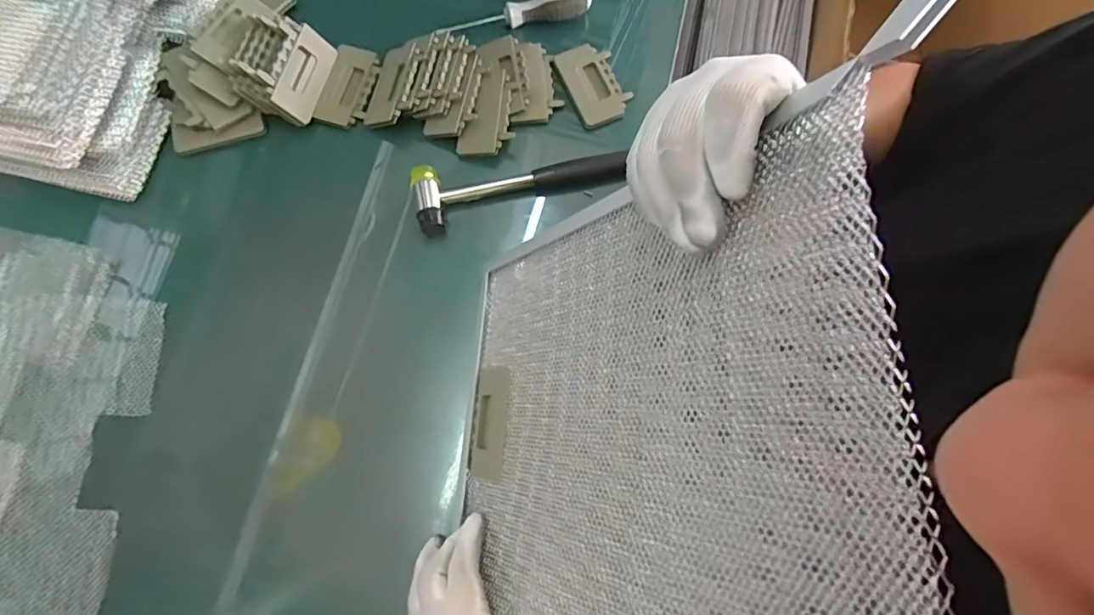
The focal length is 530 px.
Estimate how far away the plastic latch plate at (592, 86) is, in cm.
53.4
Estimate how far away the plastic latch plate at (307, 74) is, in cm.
50.4
